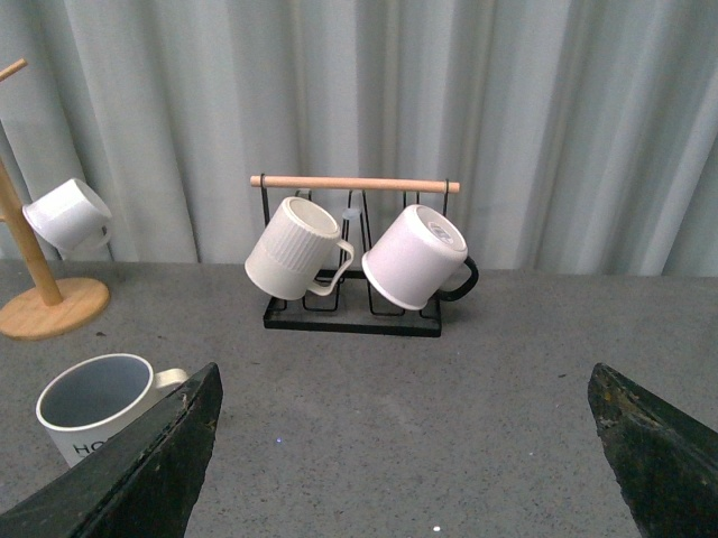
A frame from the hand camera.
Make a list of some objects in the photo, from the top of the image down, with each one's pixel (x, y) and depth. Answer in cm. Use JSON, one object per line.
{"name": "gray curtain", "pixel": [577, 136], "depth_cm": 63.1}
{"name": "white mug", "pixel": [67, 214], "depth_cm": 53.2}
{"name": "white mug", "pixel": [300, 235], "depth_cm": 48.3}
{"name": "white mug", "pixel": [421, 248], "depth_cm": 46.5}
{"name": "black dish rack", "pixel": [353, 306], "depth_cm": 60.7}
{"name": "wooden mug tree", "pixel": [52, 308], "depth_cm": 59.4}
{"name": "white mug", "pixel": [97, 398], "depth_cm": 37.8}

